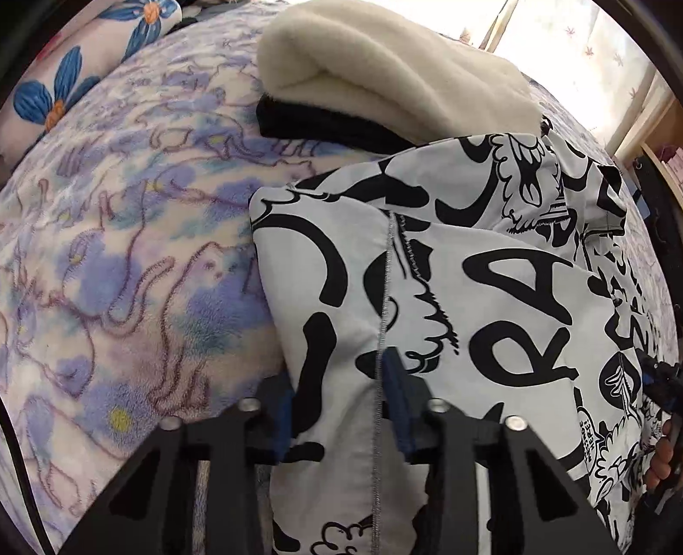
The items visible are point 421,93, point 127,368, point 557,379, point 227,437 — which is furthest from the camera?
point 421,93

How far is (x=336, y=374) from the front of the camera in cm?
9.9

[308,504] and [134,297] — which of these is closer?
[308,504]

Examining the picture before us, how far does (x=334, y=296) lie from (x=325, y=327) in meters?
0.014

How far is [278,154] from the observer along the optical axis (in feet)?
0.579

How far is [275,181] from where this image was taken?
0.163 meters

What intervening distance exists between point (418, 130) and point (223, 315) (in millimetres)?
168

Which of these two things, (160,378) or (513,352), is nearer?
(160,378)

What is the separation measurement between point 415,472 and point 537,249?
16.4 cm

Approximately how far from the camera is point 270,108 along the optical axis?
6.70 inches

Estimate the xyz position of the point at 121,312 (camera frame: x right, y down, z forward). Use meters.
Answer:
(-0.113, 0.016, 0.101)

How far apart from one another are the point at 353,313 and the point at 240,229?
0.262 ft

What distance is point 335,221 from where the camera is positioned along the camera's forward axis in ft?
0.433

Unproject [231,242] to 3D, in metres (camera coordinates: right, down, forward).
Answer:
(-0.059, -0.019, 0.135)

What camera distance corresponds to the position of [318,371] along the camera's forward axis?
0.098 m

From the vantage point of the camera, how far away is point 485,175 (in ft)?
0.537

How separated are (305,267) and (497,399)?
112mm

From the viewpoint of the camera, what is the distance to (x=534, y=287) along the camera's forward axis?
5.35 inches

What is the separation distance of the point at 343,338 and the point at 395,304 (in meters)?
0.030

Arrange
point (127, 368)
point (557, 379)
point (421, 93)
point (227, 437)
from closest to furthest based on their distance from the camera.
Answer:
point (227, 437) → point (127, 368) → point (557, 379) → point (421, 93)

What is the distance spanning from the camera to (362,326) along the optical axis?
0.356 ft

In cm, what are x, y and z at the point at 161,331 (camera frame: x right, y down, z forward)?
(-8.5, 2.5, 10.4)
